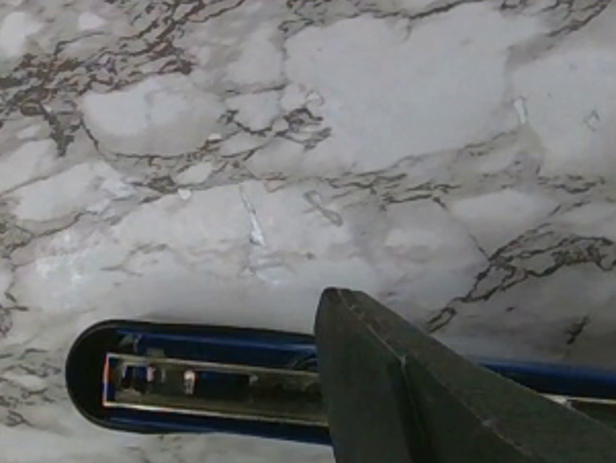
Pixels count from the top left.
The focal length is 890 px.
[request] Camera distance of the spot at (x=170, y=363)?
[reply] 21.6 cm
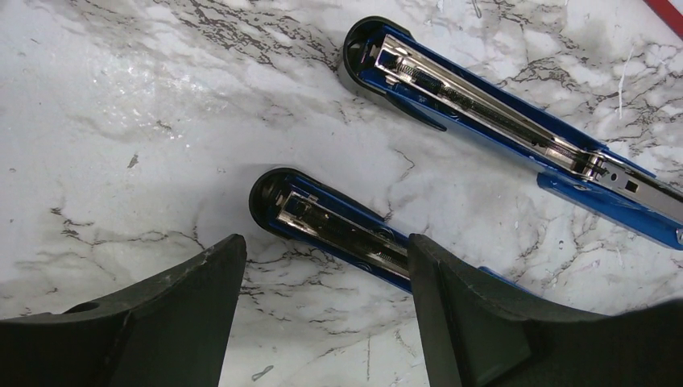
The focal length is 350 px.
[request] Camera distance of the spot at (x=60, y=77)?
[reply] 13.1 cm
